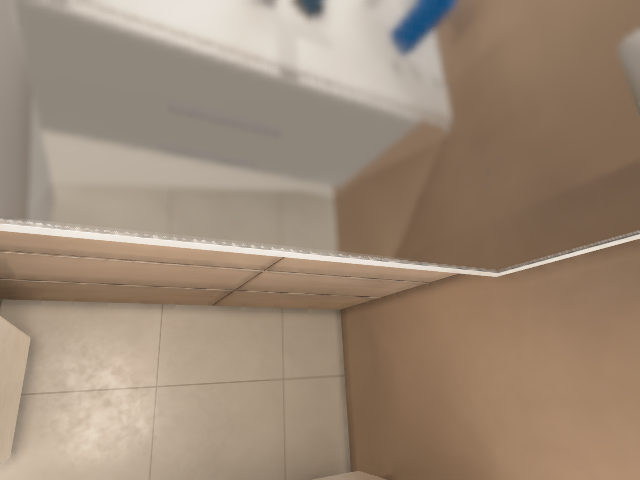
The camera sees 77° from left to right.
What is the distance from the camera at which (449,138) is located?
0.430 metres

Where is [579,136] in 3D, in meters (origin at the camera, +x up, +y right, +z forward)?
(0.114, 0.285, 0.439)

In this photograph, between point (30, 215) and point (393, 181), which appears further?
point (30, 215)

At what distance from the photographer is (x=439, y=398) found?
130.4 cm

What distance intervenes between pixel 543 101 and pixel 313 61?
225mm

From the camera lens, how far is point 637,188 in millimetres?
584

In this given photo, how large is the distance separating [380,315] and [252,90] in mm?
1392

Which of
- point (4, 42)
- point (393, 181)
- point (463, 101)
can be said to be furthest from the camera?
point (393, 181)

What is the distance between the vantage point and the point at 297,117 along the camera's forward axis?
1.251 feet

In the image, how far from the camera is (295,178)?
50.0 cm

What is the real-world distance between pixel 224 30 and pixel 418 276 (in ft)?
3.683

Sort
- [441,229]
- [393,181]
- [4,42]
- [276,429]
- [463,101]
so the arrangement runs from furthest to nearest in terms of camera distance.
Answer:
1. [276,429]
2. [441,229]
3. [393,181]
4. [463,101]
5. [4,42]

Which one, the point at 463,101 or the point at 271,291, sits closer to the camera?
the point at 463,101

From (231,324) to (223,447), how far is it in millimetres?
454

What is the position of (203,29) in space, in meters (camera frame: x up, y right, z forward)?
(0.147, -0.082, 0.280)

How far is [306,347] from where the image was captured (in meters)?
1.771

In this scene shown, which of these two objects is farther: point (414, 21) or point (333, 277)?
point (333, 277)

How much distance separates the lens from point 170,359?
1.499 m

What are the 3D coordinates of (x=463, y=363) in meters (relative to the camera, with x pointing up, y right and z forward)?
(-0.382, 0.443, 1.234)

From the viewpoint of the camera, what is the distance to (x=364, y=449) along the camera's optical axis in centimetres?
162.9

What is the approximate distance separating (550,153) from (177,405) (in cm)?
145.5

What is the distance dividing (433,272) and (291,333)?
2.499ft

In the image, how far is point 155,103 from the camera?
352 millimetres
